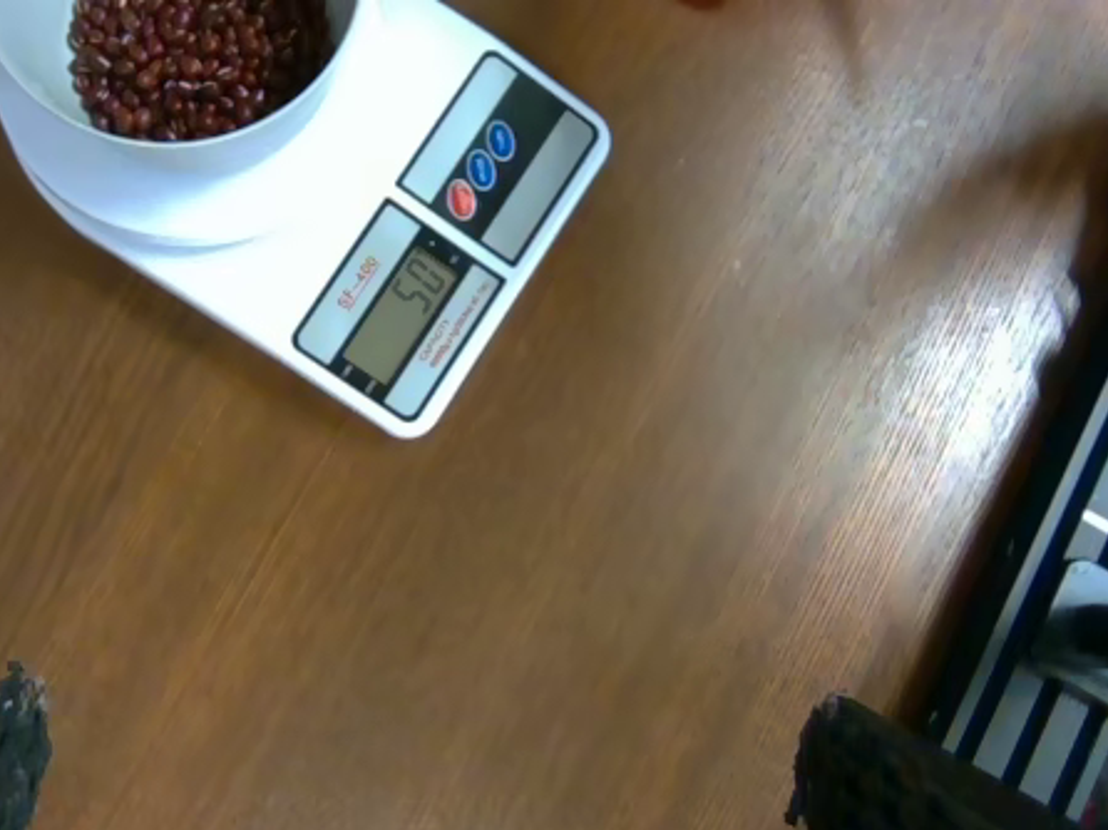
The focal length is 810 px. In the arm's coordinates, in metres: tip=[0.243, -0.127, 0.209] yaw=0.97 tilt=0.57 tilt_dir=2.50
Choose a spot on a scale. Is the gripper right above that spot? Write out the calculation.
Scale: pixel (435, 249)
Spot straight below the gripper: (417, 601)
Gap right in the image ≈ 0.006 m
Gap up in the image ≈ 0.135 m
Image right, in the arm's axes = (cos(yaw), sin(yaw)) = (cos(0.97), sin(0.97)) = (0.565, 0.825)
Image up, in the arm's axes = (-sin(yaw), cos(yaw)) = (-0.825, 0.565)
Move = gap right × image right + gap up × image up = 0.006 × (0.565, 0.825) + 0.135 × (-0.825, 0.565) = (-0.108, 0.081) m
Goal = tip + move = (0.243, -0.127) + (-0.108, 0.081) = (0.135, -0.046) m
Distance to move = √((-0.108)² + 0.081²) = 0.135 m
Lined up (within 0.02 m)? 0.135 ≥ 0.02, so no
